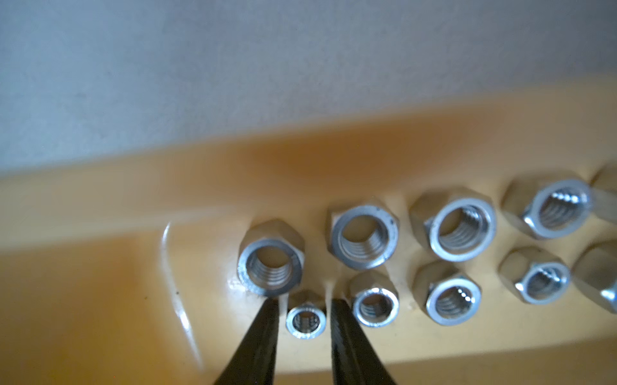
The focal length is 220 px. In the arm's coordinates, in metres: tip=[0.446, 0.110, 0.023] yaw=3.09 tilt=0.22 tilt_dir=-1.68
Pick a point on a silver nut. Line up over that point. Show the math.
Silver nut: at (457, 243)
Spot straight below the gripper: (305, 314)
Offset right in the picture ≈ 0.057 m
Offset up in the picture ≈ 0.034 m
Picture right, in the arm's axes = (cos(yaw), sin(yaw)) = (cos(3.09), sin(3.09)) = (-0.999, 0.052)
Picture up, in the arm's axes = (-sin(yaw), cos(yaw)) = (-0.052, -0.999)
Move = offset right × picture right + offset up × picture up = 0.057 × (-0.999, 0.052) + 0.034 × (-0.052, -0.999) = (-0.059, -0.031) m
Goal = tip + move = (0.446, 0.110) + (-0.059, -0.031) = (0.387, 0.079) m
Length of the move = √((-0.059)² + (-0.031)²) = 0.067 m
Already lined up (within 0.02 m)? 0.067 ≥ 0.02, so no
